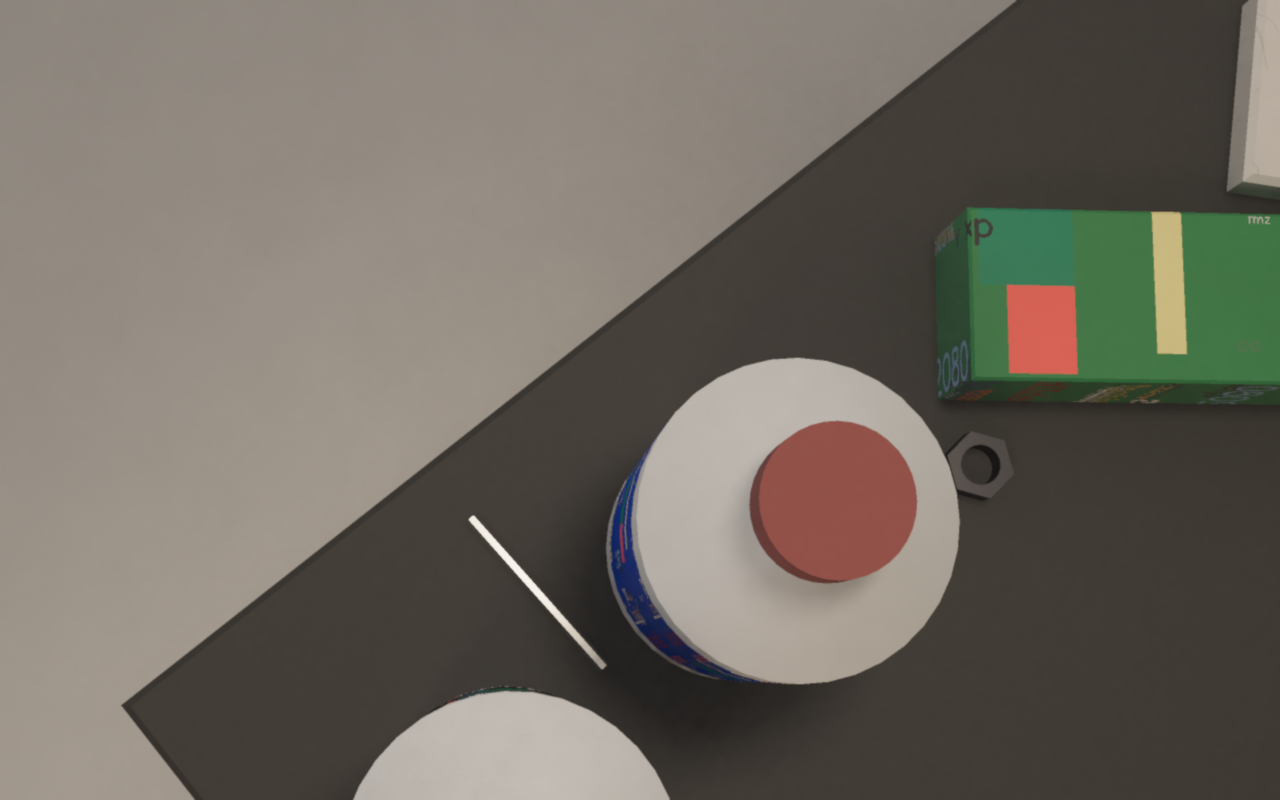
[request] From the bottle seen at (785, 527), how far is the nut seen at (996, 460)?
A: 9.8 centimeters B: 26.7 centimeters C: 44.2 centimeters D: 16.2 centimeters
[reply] D
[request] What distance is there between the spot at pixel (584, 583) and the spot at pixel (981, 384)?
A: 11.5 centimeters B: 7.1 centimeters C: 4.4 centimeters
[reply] A
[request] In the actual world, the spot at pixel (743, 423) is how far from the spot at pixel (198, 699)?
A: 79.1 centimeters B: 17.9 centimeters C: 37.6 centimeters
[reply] B
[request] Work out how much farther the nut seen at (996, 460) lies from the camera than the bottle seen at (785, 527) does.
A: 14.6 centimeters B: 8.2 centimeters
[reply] A
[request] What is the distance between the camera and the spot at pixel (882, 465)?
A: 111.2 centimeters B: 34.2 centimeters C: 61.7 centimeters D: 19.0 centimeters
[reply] B
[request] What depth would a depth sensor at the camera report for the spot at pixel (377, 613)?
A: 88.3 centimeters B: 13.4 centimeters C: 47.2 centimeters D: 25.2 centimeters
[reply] C
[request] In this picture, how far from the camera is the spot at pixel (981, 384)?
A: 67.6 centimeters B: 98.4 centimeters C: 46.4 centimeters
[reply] C
